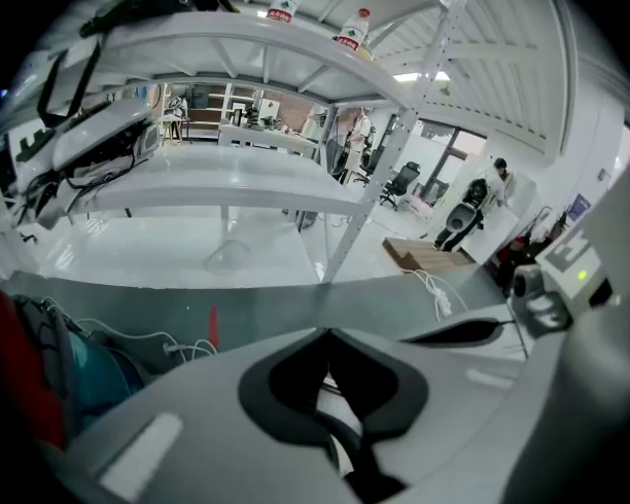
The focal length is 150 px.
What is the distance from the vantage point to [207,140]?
144.66 inches

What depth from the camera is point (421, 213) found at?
10.187ft

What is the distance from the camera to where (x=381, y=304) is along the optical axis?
0.671 m

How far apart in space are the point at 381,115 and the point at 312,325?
6426mm

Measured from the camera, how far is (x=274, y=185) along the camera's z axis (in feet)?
1.314

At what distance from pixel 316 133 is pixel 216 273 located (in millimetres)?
1206

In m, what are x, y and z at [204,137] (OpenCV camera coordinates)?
(-3.390, -3.461, 3.529)

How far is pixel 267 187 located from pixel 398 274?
146.3cm

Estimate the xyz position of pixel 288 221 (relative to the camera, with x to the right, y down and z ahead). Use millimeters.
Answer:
(-204, -235, 1181)

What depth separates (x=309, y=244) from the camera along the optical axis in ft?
4.528

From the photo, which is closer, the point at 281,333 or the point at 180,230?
the point at 281,333

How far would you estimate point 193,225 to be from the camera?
842mm

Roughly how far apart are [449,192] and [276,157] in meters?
3.264

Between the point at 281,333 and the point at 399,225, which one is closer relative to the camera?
the point at 281,333

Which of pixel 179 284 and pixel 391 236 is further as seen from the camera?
pixel 391 236

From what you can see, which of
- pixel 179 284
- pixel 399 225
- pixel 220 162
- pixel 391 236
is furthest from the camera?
pixel 399 225

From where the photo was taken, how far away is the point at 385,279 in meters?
0.815

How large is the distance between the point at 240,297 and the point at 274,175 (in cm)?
43.8

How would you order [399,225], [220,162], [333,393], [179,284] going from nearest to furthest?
[333,393], [220,162], [179,284], [399,225]

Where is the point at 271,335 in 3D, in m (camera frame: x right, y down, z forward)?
(-0.143, 0.271, 0.459)

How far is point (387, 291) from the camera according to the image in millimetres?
747

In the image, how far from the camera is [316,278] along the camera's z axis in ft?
2.759

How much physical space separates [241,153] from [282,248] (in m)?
0.553
